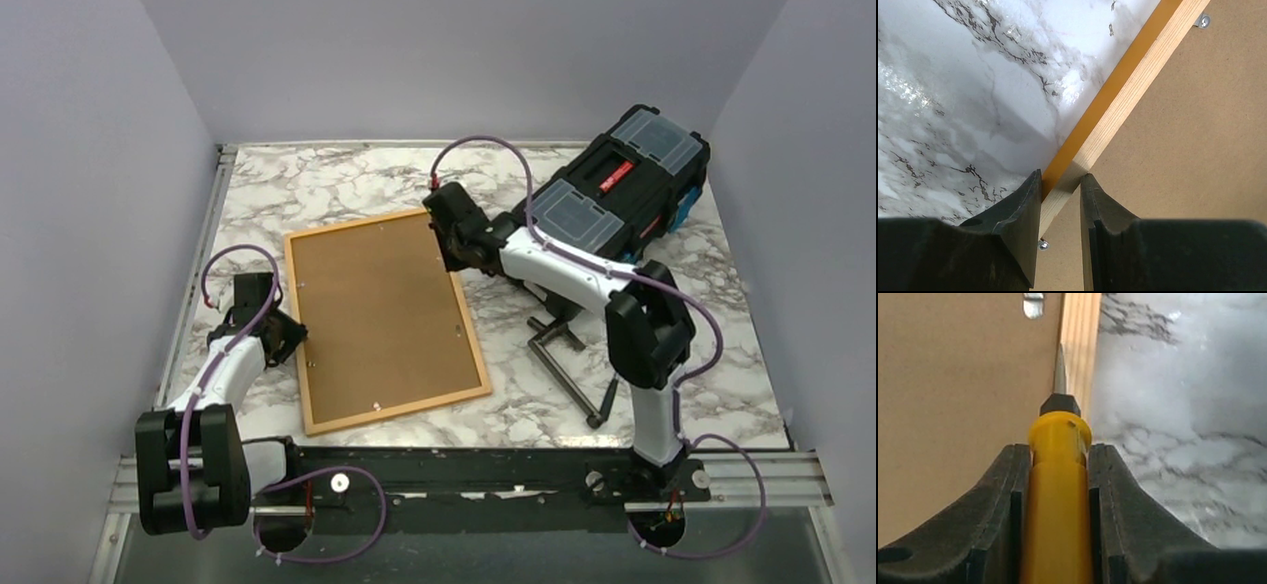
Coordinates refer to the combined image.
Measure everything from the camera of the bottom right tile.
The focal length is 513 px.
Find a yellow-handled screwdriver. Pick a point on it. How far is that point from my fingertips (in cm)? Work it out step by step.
Where the fingertips would meet: at (1063, 456), depth ≈ 14.9 cm
Yellow-handled screwdriver: at (1055, 555), depth ≈ 10.1 cm
Forward = object depth − fingertip depth = 10.1 − 14.9 = -4.8 cm
Right of the fingertips ≈ 0.0 cm
Down from the fingertips ≈ 1.3 cm
Total distance = √(forward² + right² + down²) = √((-4.8)² + 0.0² + 1.3²) = 5.0 cm
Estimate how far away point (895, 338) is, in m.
0.217
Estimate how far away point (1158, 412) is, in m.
0.237
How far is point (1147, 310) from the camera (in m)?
0.230
